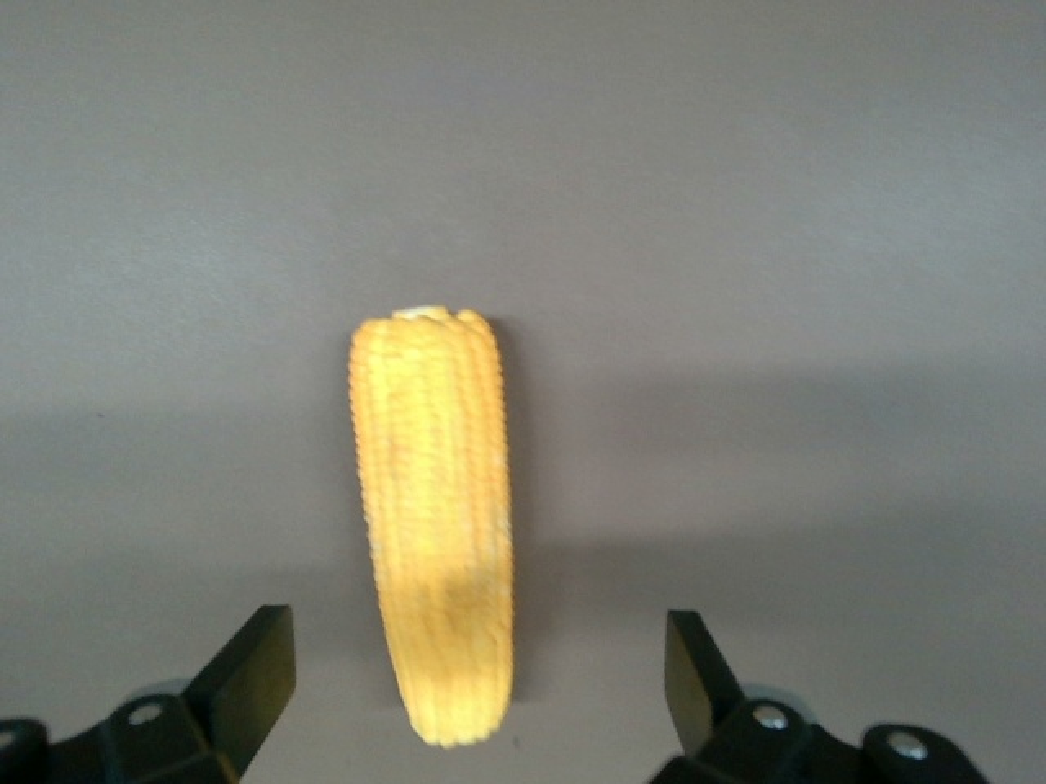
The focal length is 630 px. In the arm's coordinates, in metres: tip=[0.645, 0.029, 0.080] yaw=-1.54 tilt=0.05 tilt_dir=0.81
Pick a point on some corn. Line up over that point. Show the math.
Corn: pixel (433, 523)
Where the gripper would land: (499, 558)
Offset right in the image ≈ -0.021 m
Offset up in the image ≈ 0.016 m
Image right, in the arm's axes = (cos(yaw), sin(yaw)) = (cos(-1.54), sin(-1.54)) = (0.031, -1.000)
Image up, in the arm's axes = (-sin(yaw), cos(yaw)) = (1.000, 0.031)
Move = offset right * image right + offset up * image up = -0.021 * (0.031, -1.000) + 0.016 * (1.000, 0.031) = (0.015, 0.021) m
Target = tip + move = (0.645, 0.029) + (0.015, 0.021) = (0.660, 0.050) m
Length of the move = sqrt(0.015^2 + 0.021^2) = 0.026 m
Already lined up (within 0.02 m)? 0.026 >= 0.02, so no
